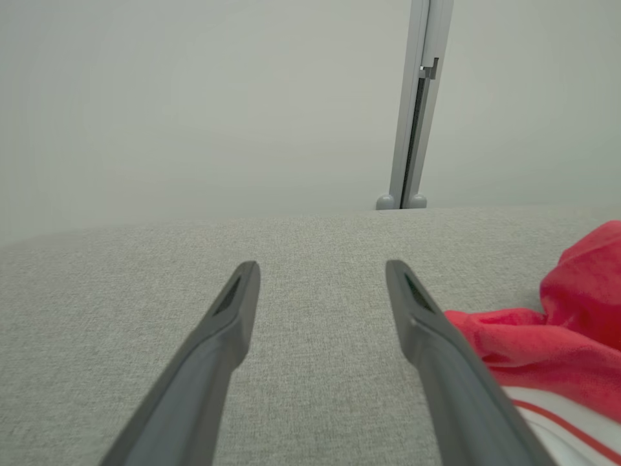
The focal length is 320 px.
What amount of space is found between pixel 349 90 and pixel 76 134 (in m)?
0.512

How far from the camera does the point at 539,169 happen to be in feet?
2.211

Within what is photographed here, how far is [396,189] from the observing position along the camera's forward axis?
2.292 ft

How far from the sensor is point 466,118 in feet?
2.022

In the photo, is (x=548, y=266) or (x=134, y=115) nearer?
(x=548, y=266)

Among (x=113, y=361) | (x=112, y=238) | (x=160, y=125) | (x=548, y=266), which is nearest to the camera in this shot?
(x=113, y=361)

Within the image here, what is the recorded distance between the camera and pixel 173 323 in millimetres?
217

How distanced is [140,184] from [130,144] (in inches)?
3.26

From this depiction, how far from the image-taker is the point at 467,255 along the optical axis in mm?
270

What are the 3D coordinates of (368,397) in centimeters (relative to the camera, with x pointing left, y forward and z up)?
(-3.0, 16.1, -8.7)

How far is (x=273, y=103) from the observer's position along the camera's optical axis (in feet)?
1.951

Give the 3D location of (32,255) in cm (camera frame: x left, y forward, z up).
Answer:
(27.5, 32.0, -2.2)

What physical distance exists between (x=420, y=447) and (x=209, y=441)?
0.117 metres

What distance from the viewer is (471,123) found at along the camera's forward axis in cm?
62.0

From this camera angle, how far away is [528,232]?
0.308 meters

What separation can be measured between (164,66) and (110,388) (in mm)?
546

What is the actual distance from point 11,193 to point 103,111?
28.3cm

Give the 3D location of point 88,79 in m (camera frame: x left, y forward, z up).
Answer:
(0.378, 0.562, 0.263)

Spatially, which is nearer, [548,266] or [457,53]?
[548,266]

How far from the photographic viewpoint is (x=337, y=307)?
22.0 cm

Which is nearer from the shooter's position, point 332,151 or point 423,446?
point 423,446

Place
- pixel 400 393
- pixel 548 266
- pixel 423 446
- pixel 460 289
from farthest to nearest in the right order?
pixel 548 266, pixel 460 289, pixel 400 393, pixel 423 446

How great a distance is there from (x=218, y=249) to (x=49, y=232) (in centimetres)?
63.4
